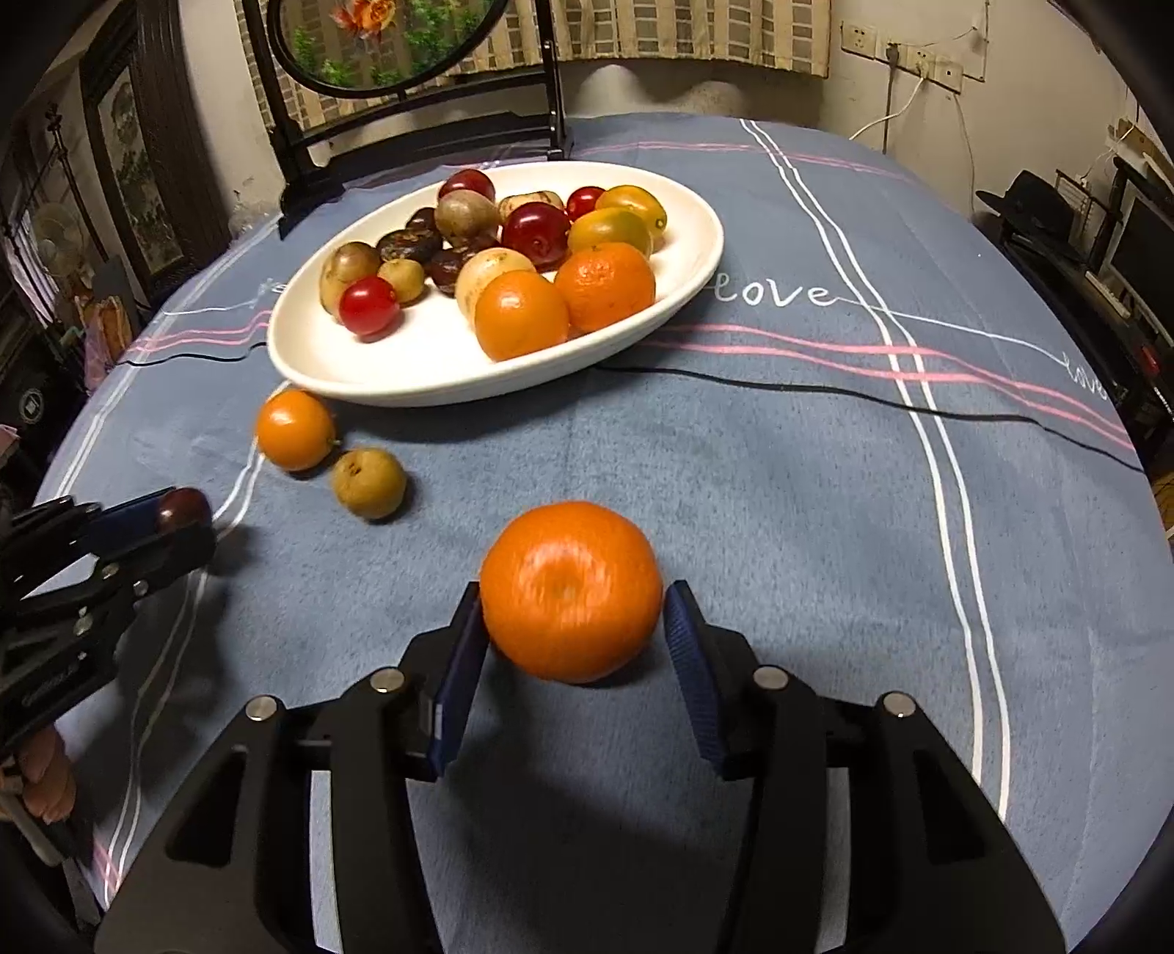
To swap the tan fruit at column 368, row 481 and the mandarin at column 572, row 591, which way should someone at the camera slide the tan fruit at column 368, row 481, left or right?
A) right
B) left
A) right
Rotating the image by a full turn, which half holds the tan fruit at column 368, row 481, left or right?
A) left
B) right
A) left
